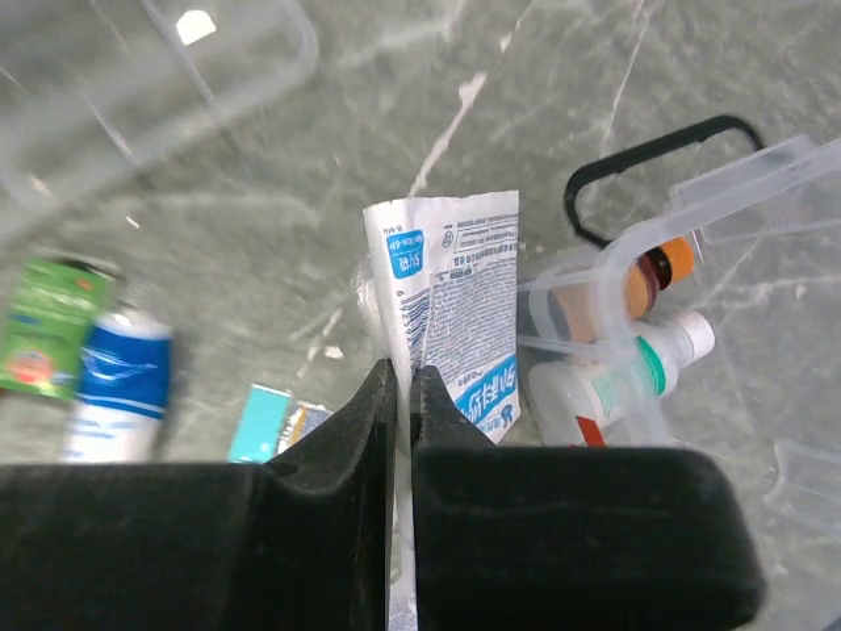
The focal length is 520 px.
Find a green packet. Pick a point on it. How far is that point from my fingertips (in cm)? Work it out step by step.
Where the fingertips would meet: pixel (419, 370), depth ≈ 14.9 cm
Green packet: pixel (59, 296), depth ≈ 21.7 cm
Ahead = object depth - fingertip depth = 21.7 - 14.9 = 6.8 cm
Right of the fingertips ≈ -15.4 cm
Down from the fingertips ≈ -2.3 cm
Straight-line distance = √(ahead² + right² + down²) = √(6.8² + (-15.4)² + (-2.3)²) = 17.0 cm
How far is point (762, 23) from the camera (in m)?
0.344
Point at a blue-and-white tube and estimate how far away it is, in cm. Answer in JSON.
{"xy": [124, 388], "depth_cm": 21.7}
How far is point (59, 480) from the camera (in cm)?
3.3
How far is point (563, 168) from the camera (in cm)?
30.4
